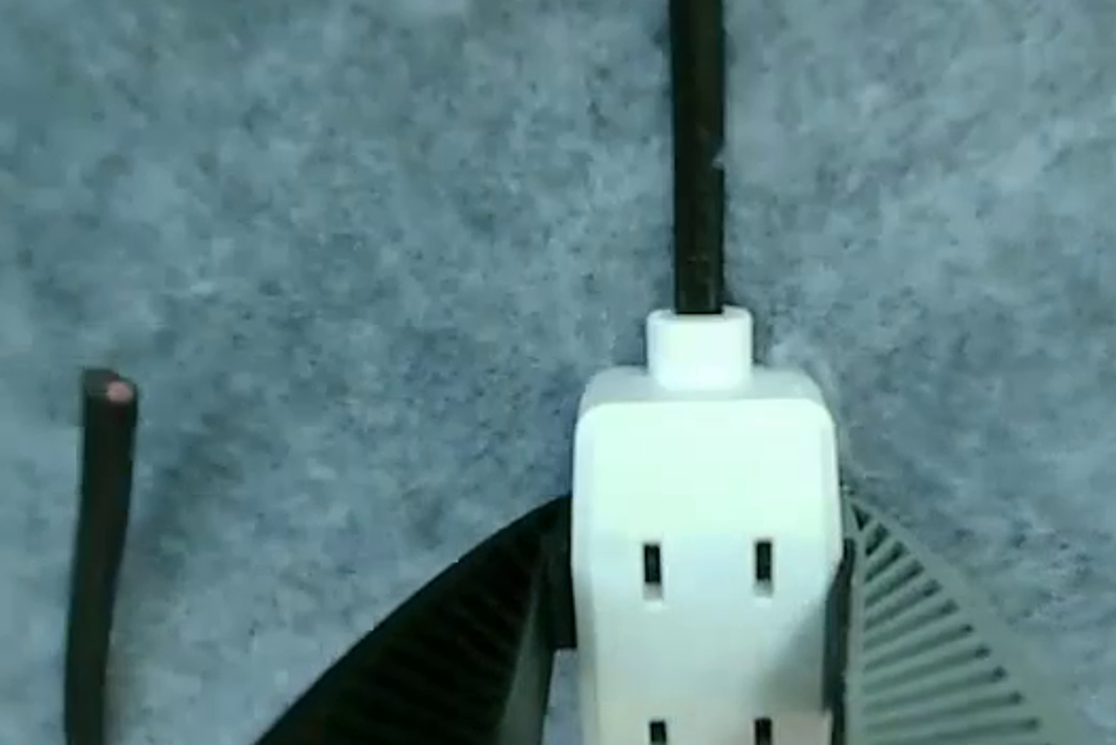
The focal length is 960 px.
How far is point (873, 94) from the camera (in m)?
0.096
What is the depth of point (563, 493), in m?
0.121
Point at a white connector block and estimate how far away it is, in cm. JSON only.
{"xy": [707, 482], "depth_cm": 10.7}
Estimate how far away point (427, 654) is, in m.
0.098
